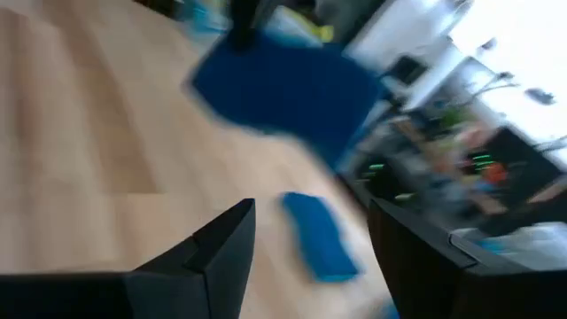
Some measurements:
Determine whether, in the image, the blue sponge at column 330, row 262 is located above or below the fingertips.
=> below
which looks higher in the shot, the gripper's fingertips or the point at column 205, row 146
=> the point at column 205, row 146
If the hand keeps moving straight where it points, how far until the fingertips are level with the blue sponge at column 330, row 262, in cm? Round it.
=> 13
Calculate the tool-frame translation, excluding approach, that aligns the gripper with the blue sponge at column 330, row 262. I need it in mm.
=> right by 29 and down by 136
